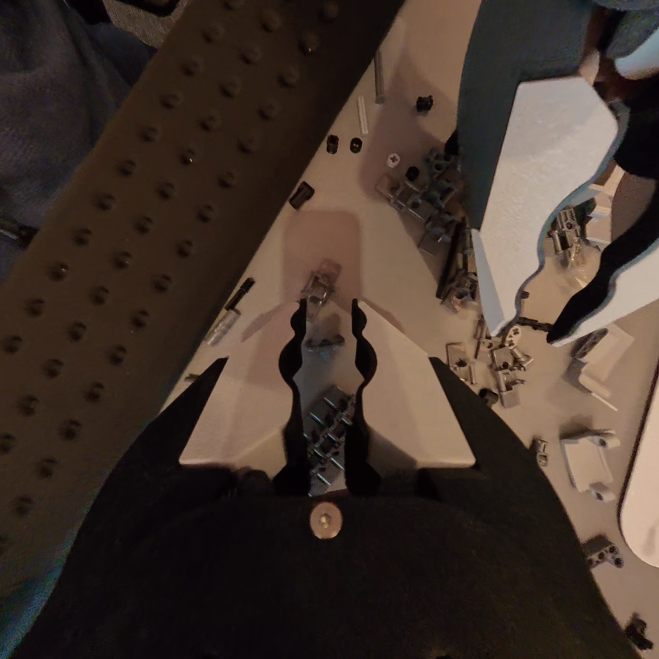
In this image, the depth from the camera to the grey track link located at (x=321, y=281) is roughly 17 centimeters.
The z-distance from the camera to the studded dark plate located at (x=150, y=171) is 15 centimeters.
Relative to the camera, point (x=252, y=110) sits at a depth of 15 centimeters.
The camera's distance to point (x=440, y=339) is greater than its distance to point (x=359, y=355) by 7 centimeters.
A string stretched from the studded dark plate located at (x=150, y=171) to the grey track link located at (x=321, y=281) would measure 11 centimeters.
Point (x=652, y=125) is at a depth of 8 centimeters.
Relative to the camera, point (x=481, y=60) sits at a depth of 7 centimeters.
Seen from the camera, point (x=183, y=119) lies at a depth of 15 centimeters.
